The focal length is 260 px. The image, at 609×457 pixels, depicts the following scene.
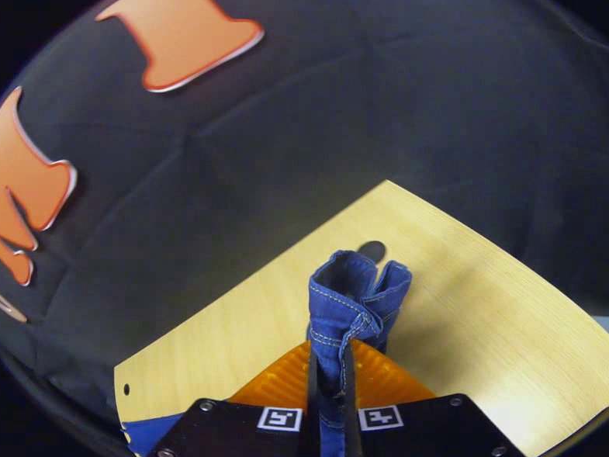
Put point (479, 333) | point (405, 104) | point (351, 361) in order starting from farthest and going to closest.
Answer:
point (405, 104) → point (479, 333) → point (351, 361)

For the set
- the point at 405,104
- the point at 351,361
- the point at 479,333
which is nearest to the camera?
the point at 351,361

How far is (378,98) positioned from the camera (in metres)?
0.31

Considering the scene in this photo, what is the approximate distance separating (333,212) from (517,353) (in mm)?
387

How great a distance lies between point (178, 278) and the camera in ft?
1.31

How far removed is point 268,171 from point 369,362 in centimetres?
30.6

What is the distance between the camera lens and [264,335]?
14.45 inches

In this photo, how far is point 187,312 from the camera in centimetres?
47.1

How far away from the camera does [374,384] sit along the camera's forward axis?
0.08m

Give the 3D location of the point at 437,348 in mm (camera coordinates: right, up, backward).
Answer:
(149, -156, -222)

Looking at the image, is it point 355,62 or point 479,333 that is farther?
point 355,62

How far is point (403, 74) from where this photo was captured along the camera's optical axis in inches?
11.32

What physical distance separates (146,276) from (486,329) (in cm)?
50.9

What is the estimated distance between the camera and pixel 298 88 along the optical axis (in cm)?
26.8

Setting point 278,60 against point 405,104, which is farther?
point 405,104

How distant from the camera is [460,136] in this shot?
365mm

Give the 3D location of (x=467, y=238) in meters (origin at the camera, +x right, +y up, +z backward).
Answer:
(0.238, -0.016, -0.308)

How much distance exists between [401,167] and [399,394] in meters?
0.44

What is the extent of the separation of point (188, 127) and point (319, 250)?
31.9cm

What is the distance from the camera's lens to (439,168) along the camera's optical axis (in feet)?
1.41

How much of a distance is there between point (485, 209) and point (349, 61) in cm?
46.5

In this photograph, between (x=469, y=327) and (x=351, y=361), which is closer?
(x=351, y=361)

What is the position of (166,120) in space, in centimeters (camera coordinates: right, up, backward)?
(-16.4, 14.2, -23.1)
